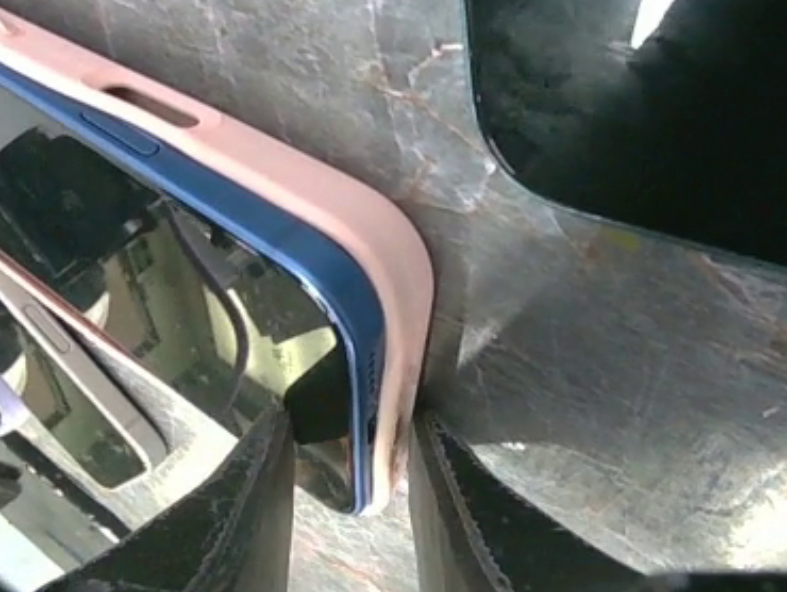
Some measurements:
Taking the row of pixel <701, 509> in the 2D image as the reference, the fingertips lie above it.
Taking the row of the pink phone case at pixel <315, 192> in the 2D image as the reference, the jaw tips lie below it.
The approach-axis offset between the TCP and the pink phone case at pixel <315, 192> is 0.009m.
